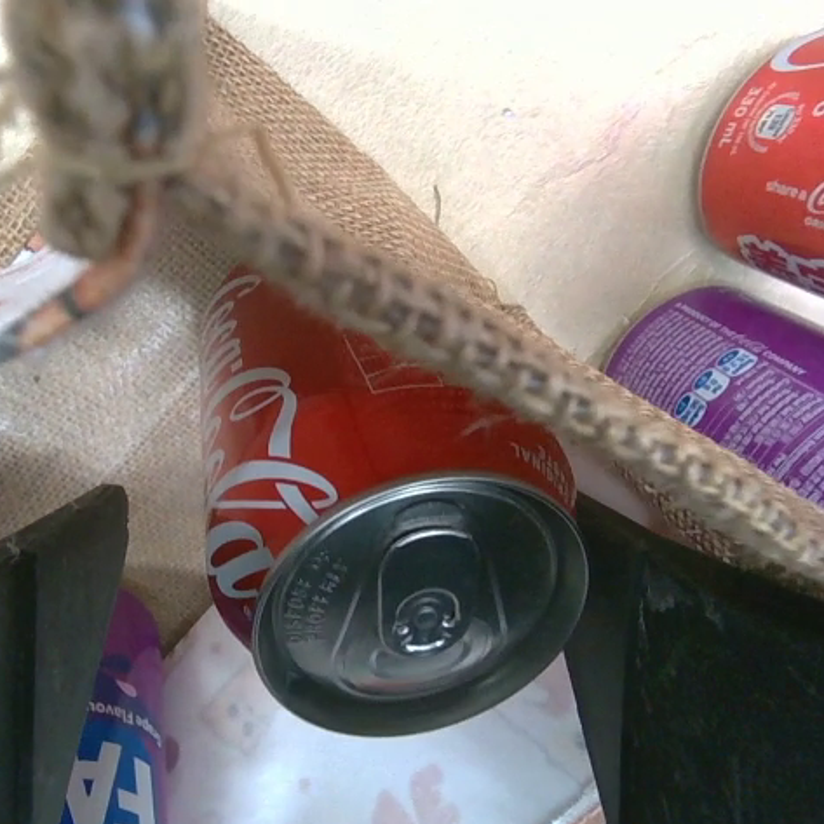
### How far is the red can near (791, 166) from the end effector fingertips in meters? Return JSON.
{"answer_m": 0.138}

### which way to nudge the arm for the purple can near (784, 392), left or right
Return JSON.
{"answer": "right"}

